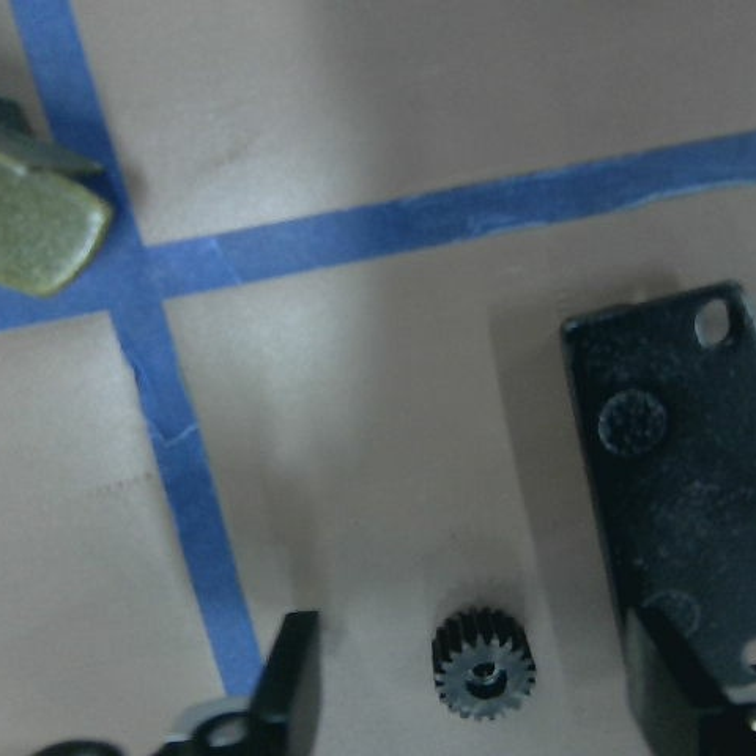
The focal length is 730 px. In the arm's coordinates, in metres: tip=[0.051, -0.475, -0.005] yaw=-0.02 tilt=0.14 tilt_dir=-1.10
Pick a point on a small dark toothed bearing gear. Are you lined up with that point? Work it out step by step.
Small dark toothed bearing gear: at (482, 662)
Spot straight below the gripper: (471, 642)
Offset right in the image ≈ 0.001 m
Offset up in the image ≈ 0.000 m
Image right, in the arm's axes = (cos(yaw), sin(yaw)) = (cos(-0.02), sin(-0.02)) = (1.000, -0.020)
Image up, in the arm's axes = (-sin(yaw), cos(yaw)) = (0.020, 1.000)
Move = offset right × image right + offset up × image up = 0.001 × (1.000, -0.020) + 0.000 × (0.020, 1.000) = (0.001, 0.000) m
Target = tip + move = (0.051, -0.475) + (0.001, 0.000) = (0.052, -0.475) m
Distance to move = √(0.001² + 0.000²) = 0.001 m
Lined up (within 0.02 m)? 0.001 < 0.02, so yes
